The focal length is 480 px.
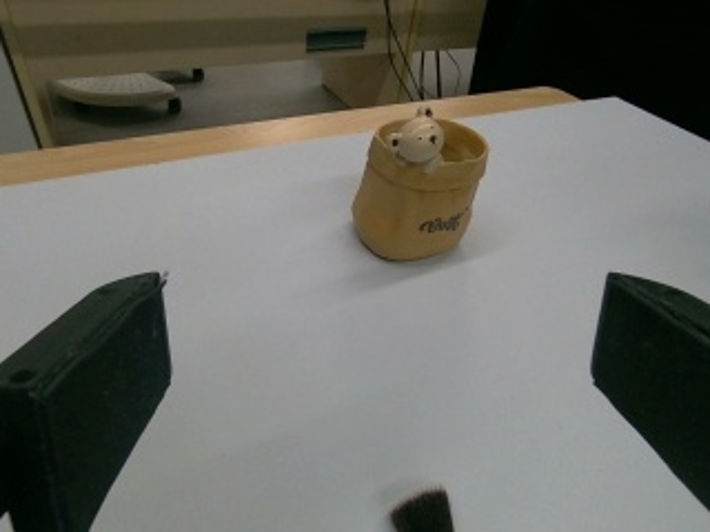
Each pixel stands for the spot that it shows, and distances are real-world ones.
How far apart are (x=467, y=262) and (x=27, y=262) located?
0.30 meters

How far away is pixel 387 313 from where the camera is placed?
0.30 meters

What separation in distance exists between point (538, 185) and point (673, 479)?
279 millimetres

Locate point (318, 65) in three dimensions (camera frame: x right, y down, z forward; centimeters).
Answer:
(-18.7, -101.3, 241.8)

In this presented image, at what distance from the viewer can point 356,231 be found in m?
0.36

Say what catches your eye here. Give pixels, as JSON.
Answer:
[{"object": "brush bristles", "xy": [422, 513]}]

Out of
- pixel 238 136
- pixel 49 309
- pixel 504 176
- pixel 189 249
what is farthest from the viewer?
pixel 238 136

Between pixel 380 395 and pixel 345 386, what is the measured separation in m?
0.02

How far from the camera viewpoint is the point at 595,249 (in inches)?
15.01

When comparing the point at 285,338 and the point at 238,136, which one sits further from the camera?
the point at 238,136

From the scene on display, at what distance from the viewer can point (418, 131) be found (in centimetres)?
28.1

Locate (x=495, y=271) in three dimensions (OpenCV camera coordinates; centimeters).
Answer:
(10.0, 0.4, 34.7)

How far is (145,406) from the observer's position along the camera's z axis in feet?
0.27

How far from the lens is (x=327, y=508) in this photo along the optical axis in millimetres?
208

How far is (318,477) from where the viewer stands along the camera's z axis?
8.58 inches

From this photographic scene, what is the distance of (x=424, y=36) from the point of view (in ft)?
5.50

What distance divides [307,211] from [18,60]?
1212 millimetres

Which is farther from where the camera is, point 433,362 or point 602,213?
point 602,213
